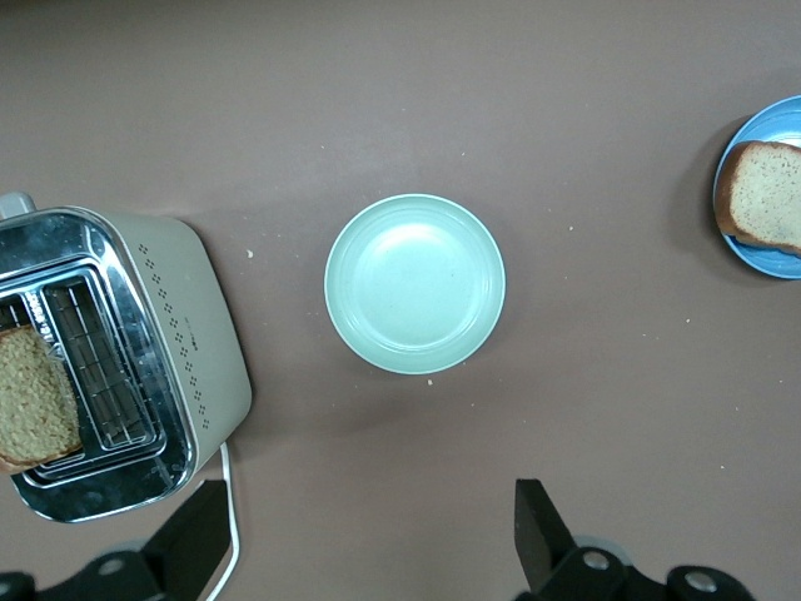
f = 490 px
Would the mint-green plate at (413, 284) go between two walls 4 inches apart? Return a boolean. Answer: False
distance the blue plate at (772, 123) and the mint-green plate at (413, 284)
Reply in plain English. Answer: Just about 17.1 inches.
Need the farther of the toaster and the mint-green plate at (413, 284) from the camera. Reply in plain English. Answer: I think the mint-green plate.
